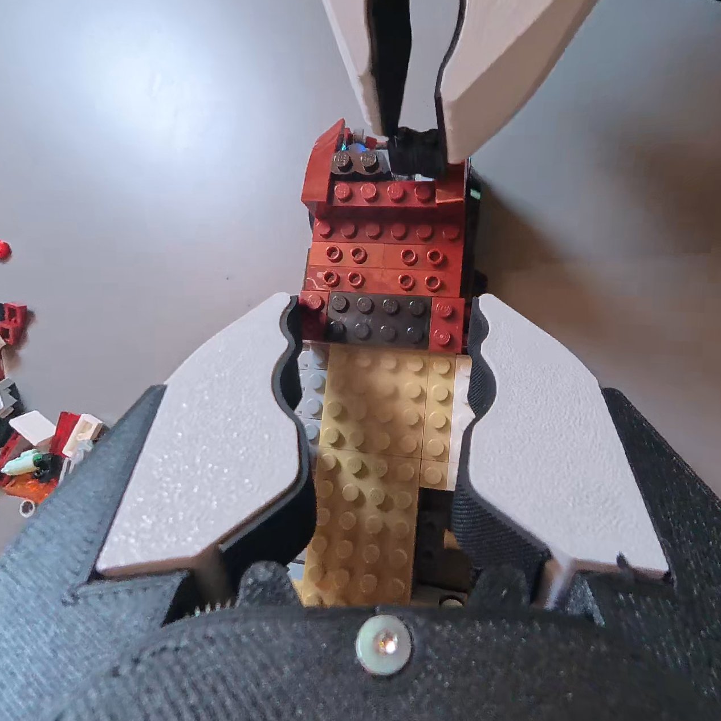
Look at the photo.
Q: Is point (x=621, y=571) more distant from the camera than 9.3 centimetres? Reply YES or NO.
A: NO
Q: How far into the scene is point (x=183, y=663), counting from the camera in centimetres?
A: It's 5.2 centimetres away.
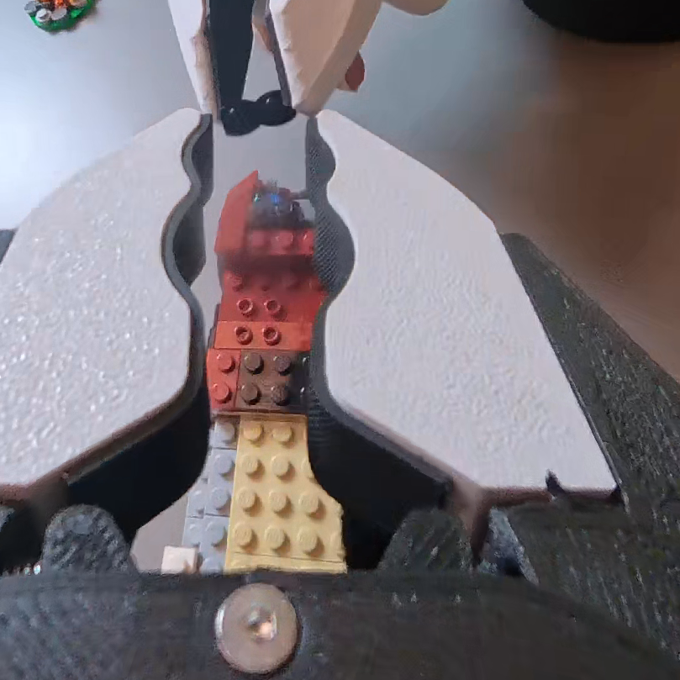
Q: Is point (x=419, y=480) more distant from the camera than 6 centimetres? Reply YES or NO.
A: YES
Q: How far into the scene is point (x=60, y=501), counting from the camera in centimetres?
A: It's 6.7 centimetres away.
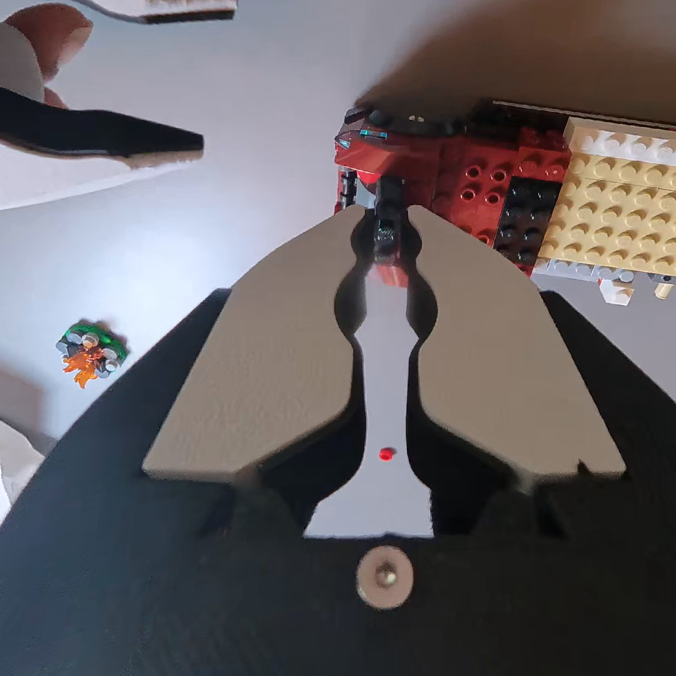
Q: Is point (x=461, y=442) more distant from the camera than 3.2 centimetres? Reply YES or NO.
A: YES
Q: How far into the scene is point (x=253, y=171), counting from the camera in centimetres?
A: It's 18.4 centimetres away.
